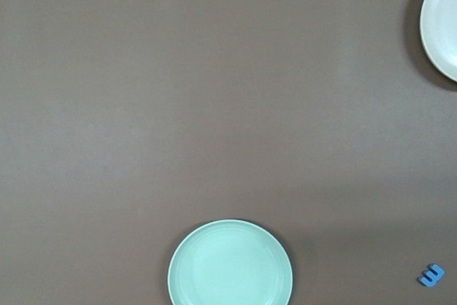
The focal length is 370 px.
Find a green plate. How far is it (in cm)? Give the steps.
Pixel: (229, 280)
Edges: (168, 279), (291, 279)
Apparent span = 291 - 168 = 123 px
Real span ≈ 19.9 cm
Depth = focal length * real span / apparent span = 370 * 19.9 / 123 = 59.9 cm
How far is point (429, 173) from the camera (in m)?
0.594
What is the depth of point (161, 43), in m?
0.577
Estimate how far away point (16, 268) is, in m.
0.618
